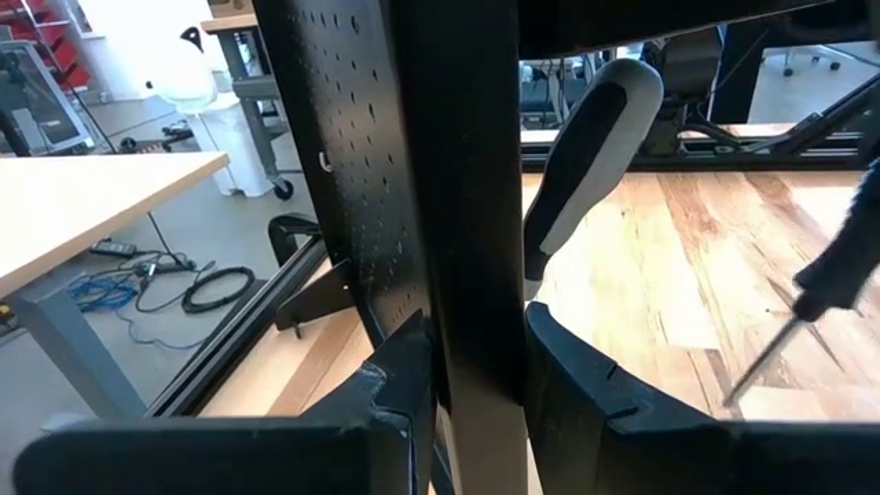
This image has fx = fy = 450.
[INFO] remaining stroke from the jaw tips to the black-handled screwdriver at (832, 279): 6 cm.
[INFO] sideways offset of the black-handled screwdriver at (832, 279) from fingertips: Right: 14 cm.
